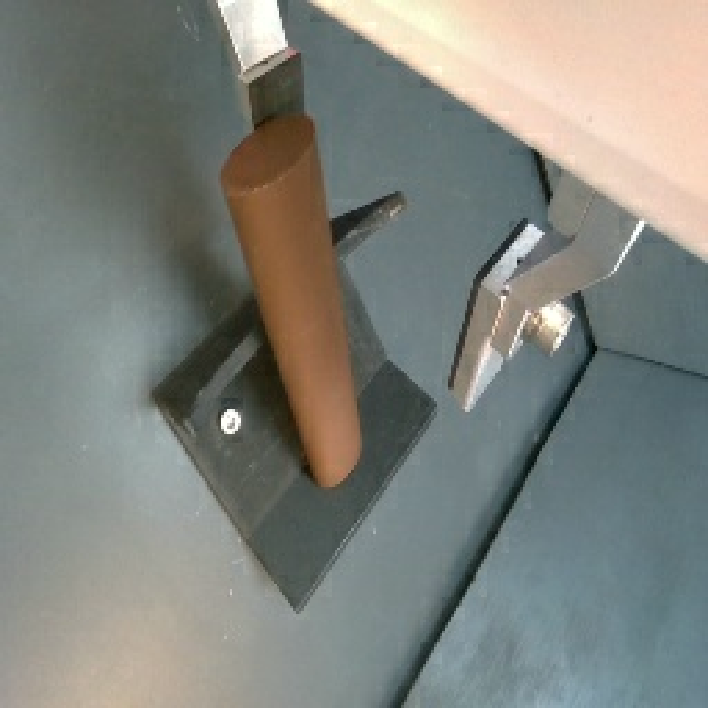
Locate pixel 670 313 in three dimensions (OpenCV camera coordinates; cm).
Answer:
(29.4, -2.7, 38.8)

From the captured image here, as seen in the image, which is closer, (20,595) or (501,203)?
(20,595)

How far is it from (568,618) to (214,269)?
30.6 centimetres

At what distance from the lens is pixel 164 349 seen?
213mm

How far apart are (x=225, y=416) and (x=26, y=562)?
3.73 inches

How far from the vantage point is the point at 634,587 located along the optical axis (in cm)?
32.4

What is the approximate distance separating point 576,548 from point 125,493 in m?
0.321

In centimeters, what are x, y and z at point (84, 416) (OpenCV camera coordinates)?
(-11.9, 2.1, 19.5)

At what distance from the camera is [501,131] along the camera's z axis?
13.57 inches

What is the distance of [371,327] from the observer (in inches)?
10.72

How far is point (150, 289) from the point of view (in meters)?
0.209

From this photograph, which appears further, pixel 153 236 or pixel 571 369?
pixel 571 369

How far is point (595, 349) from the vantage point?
0.427m

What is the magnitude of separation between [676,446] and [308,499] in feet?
1.103

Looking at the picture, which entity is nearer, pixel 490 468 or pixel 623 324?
pixel 490 468

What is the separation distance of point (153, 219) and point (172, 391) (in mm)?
68

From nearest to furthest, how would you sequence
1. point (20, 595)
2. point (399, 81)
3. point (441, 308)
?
point (20, 595), point (399, 81), point (441, 308)

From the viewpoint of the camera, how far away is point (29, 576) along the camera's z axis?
185 mm

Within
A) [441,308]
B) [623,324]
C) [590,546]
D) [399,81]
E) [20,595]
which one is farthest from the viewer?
[623,324]

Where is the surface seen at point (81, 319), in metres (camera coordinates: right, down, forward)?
(-0.120, -0.012, 0.194)

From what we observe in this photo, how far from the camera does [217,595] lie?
0.753 feet

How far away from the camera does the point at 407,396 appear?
10.45 inches

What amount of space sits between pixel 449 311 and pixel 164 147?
20.4cm
